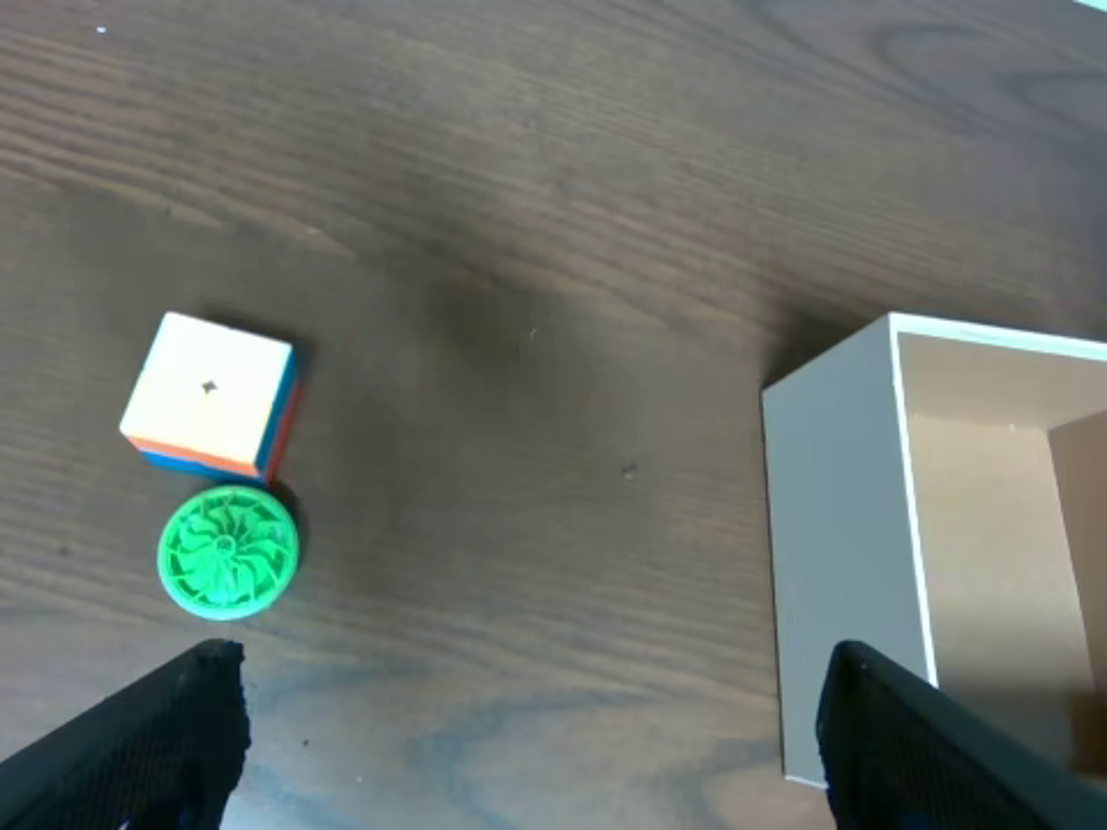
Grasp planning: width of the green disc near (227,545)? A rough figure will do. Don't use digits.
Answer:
five centimetres
